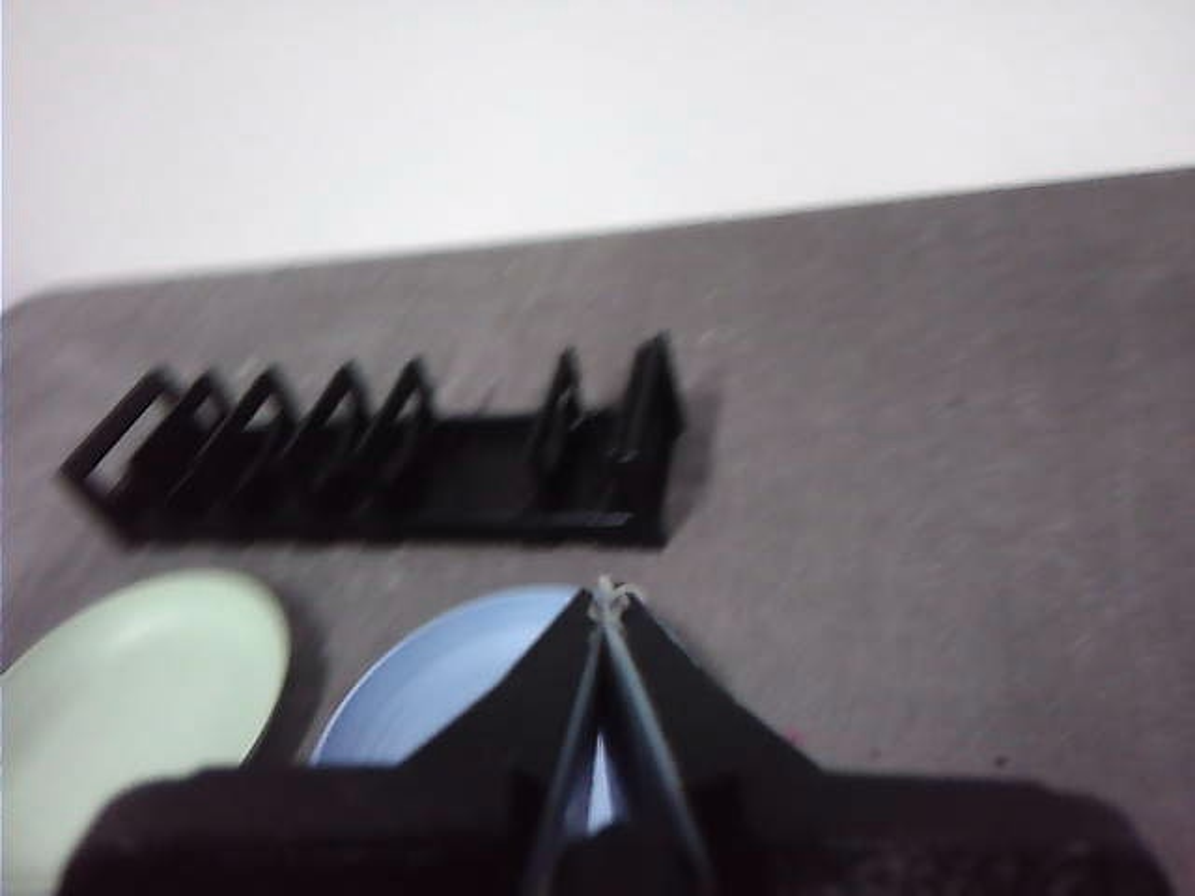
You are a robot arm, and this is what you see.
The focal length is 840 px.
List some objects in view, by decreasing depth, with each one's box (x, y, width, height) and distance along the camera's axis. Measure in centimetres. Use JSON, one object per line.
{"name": "black dish rack", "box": [62, 334, 621, 213], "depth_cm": 59.8}
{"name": "light green plate", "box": [0, 569, 289, 327], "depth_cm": 51.2}
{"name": "blue plate", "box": [312, 584, 269, 181], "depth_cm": 46.9}

